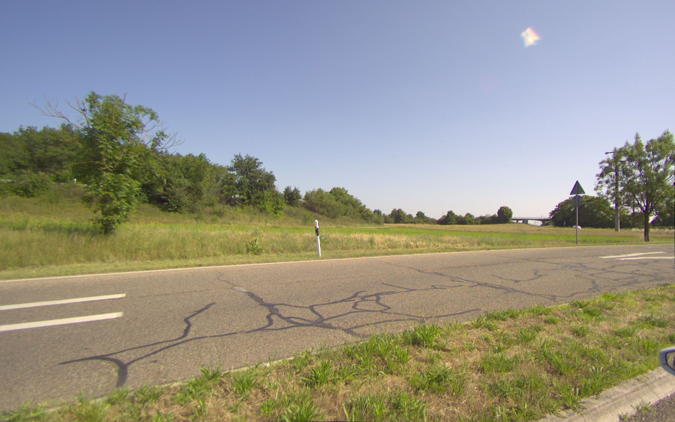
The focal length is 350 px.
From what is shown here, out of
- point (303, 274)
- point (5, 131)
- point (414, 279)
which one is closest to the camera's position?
point (414, 279)

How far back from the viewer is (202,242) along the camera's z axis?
1209 cm

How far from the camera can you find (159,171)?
12.2 m

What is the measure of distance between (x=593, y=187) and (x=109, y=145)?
103 ft

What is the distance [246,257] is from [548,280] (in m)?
8.23

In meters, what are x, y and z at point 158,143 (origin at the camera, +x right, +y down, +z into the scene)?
(-6.33, -2.34, 12.03)

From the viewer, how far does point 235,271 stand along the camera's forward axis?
8.34 meters

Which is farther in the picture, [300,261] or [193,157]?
[193,157]

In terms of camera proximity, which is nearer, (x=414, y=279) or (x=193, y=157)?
(x=414, y=279)

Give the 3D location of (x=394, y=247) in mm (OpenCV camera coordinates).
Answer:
(2275, 1354, 14526)

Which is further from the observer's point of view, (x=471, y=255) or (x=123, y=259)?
(x=471, y=255)

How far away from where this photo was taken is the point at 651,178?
78.1 ft

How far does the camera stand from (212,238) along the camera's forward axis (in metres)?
12.9

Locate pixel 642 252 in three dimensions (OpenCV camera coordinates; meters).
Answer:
(11.76, 1.45, 13.45)

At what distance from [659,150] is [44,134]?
276 ft

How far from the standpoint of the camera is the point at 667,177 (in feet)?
78.2

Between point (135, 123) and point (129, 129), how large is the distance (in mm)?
425

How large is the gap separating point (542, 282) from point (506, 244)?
331 inches

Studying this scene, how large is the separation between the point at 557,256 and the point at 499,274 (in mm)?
4902

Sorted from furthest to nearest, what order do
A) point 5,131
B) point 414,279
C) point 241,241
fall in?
point 5,131
point 241,241
point 414,279

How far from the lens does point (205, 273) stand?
8.11 meters

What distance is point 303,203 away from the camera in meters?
72.5

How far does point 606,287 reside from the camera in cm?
706
